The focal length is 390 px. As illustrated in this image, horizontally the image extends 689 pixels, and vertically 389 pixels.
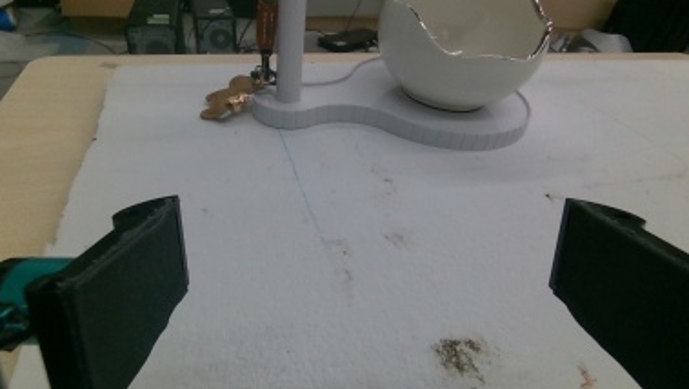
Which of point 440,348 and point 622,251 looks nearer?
point 622,251

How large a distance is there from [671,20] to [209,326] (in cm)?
160.0

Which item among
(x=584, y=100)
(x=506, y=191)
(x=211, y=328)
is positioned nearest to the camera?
(x=211, y=328)

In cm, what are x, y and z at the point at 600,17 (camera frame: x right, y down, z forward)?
(170.2, -118.0, 266.4)

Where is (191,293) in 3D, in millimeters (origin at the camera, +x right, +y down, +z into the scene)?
(-71, 46, 180)

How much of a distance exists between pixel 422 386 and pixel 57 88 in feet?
1.300

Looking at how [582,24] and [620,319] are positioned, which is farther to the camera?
[582,24]

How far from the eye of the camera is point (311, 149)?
0.287 meters

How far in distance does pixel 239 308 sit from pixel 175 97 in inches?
8.66

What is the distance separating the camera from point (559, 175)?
0.996ft

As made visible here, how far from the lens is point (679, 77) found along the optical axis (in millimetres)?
533

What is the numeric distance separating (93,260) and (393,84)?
336mm

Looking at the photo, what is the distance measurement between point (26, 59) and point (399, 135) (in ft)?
7.094

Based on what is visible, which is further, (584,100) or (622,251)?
(584,100)

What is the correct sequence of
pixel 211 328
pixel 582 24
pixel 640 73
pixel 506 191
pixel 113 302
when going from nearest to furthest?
pixel 113 302, pixel 211 328, pixel 506 191, pixel 640 73, pixel 582 24

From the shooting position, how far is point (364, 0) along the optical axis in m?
1.833

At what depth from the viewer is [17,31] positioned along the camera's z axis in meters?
1.969

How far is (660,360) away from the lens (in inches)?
2.71

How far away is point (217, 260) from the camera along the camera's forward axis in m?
0.197

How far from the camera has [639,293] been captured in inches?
2.84

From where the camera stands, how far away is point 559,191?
0.286 meters

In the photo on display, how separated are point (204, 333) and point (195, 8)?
1.704 m

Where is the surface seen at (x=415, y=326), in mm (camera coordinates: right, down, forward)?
(32, 61, 184)
